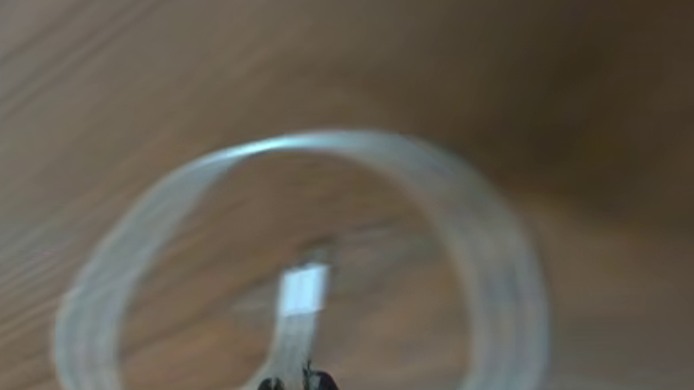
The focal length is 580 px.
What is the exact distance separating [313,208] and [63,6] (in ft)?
0.61

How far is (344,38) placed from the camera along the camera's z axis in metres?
0.23

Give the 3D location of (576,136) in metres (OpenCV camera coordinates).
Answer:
(0.072, -0.018, 0.194)

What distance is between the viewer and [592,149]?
0.631 ft

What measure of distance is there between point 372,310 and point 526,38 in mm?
107

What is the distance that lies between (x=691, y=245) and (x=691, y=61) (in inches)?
2.15

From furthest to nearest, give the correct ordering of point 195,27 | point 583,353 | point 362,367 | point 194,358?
point 195,27 > point 194,358 > point 362,367 > point 583,353

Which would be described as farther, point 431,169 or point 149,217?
point 149,217

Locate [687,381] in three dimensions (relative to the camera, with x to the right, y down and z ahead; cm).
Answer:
(9.6, 5.3, 17.4)

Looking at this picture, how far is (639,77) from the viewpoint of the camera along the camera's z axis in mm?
190

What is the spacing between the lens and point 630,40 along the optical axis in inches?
7.60

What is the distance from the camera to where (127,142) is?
0.874 ft

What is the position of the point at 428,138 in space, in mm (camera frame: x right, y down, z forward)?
(28, -20, 213)

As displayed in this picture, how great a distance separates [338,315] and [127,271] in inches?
4.17

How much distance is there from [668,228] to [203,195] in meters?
0.17

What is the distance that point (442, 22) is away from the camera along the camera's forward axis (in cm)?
21.7

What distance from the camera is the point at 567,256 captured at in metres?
0.19

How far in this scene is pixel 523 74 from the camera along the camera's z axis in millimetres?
203

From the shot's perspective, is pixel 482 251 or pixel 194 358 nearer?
pixel 482 251

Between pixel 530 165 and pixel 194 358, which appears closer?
pixel 530 165

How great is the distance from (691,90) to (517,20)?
0.185 ft

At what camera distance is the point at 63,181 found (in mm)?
279

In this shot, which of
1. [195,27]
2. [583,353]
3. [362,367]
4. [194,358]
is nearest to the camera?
[583,353]
